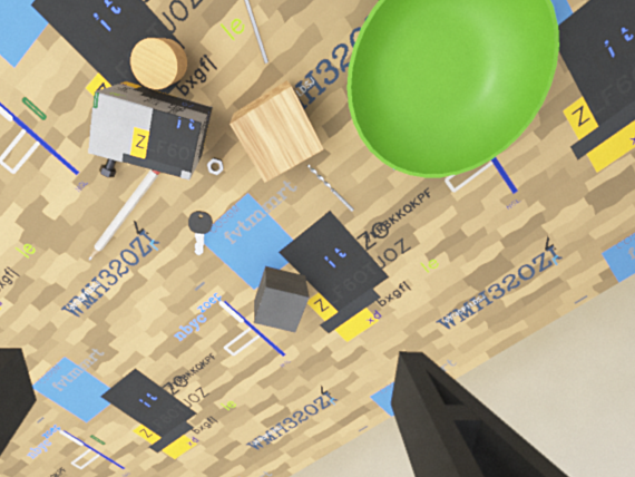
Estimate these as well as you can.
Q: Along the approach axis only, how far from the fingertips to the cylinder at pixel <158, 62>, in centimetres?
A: approximately 27.7 centimetres
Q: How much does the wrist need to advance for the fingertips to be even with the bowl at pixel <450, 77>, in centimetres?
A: approximately 32.6 centimetres
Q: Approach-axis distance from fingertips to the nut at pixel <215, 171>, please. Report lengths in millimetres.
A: approximately 324 millimetres
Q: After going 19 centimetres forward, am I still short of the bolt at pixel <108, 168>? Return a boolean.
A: true
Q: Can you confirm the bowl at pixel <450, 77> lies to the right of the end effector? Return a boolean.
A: true
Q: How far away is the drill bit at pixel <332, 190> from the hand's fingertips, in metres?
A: approximately 0.341 metres
